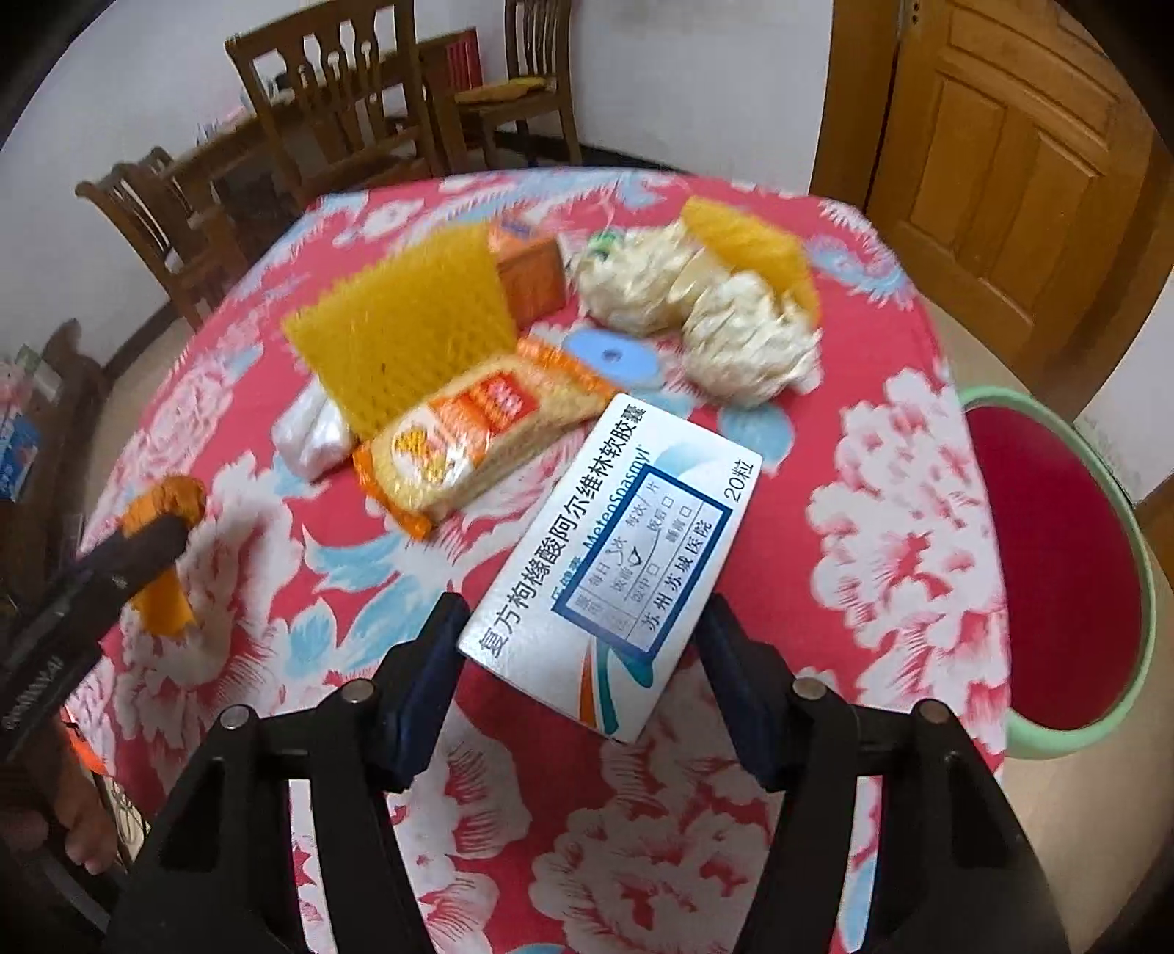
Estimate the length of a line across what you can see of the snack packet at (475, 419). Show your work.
Actual size ≈ 4.3 cm
Edges: (449, 382), (512, 471)
Apparent size = √((512 − 449)² + (471 − 382)²) = 109 px
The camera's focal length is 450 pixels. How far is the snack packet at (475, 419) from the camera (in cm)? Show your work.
Distance = focal length × actual size ÷ apparent size = 450 × 4.3 ÷ 109 = 17.8 cm
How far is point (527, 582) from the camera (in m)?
0.109
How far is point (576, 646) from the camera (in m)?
0.101
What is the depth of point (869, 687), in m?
0.121
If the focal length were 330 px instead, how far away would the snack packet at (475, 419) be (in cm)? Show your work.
Distance = focal length × actual size ÷ apparent size = 330 × 4.3 ÷ 109 = 13.0 cm
